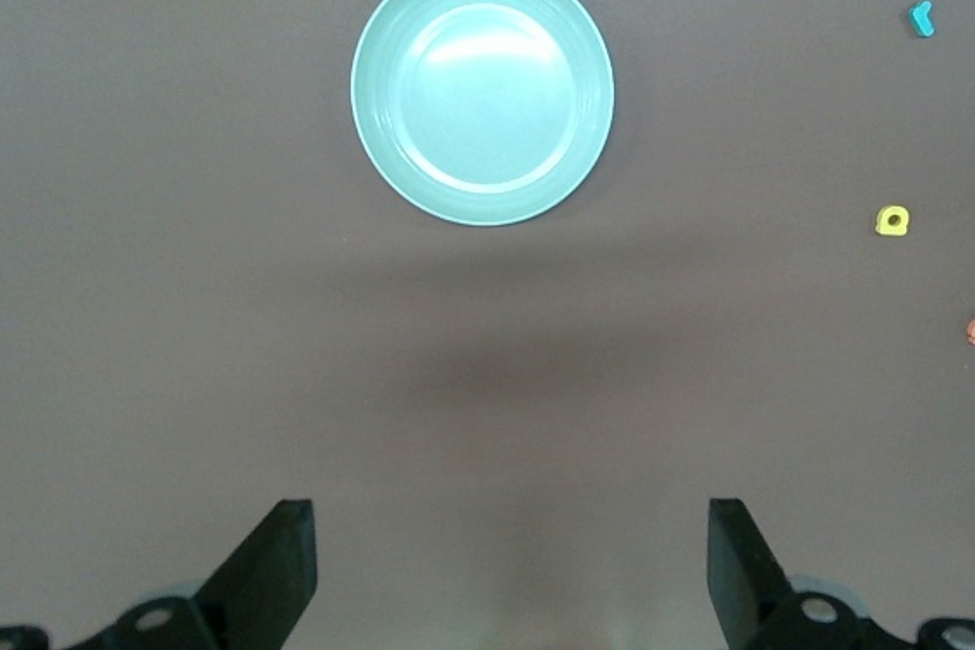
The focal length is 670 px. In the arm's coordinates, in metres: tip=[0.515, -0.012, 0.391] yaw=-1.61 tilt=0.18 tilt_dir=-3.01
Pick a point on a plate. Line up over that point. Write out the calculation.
Plate: pixel (484, 86)
Going straight down, the gripper lands at: (526, 218)
Error right in the image ≈ -0.030 m
Error up in the image ≈ 0.102 m
Image right, in the arm's axes = (cos(yaw), sin(yaw)) = (cos(-1.61), sin(-1.61)) = (-0.039, -0.999)
Image up, in the arm's axes = (-sin(yaw), cos(yaw)) = (0.999, -0.039)
Move = error right · image right + error up · image up = -0.030 · (-0.039, -0.999) + 0.102 · (0.999, -0.039) = (0.103, 0.026) m
New position = tip + move = (0.515, -0.012) + (0.103, 0.026) = (0.618, 0.014) m
Length of the move = √(0.103² + 0.026²) = 0.106 m
Lined up already (within 0.02 m)? 0.106 ≥ 0.02, so no
